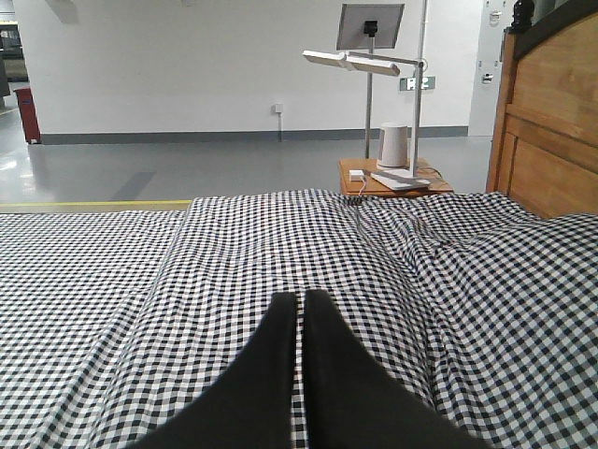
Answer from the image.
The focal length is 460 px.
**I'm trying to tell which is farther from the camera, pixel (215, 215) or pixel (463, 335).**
Pixel (215, 215)

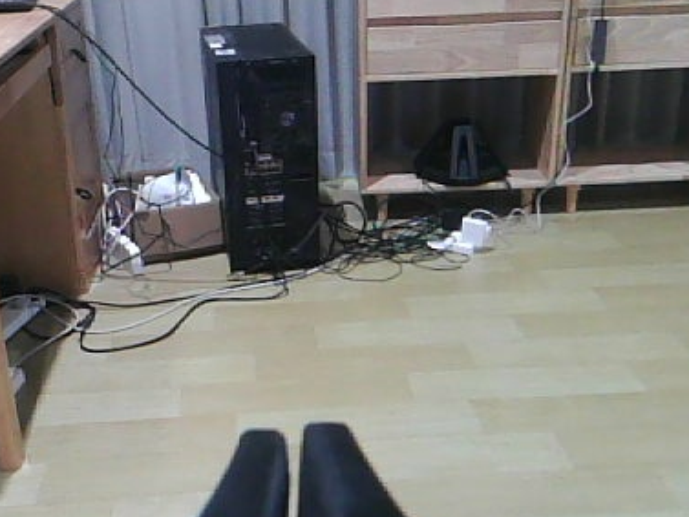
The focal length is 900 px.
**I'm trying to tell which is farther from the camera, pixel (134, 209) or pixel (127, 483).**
Pixel (134, 209)

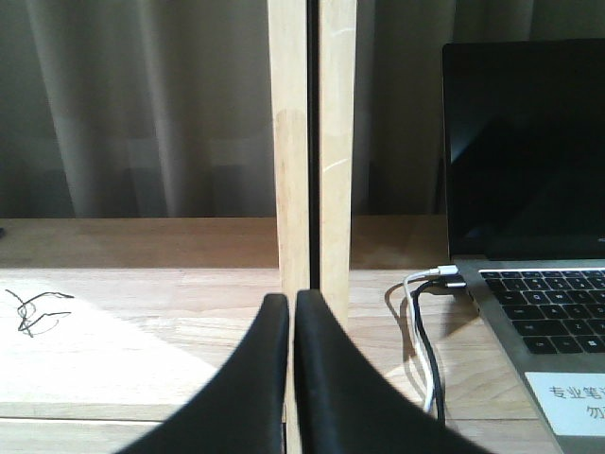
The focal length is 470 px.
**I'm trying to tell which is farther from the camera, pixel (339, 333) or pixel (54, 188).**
Pixel (54, 188)

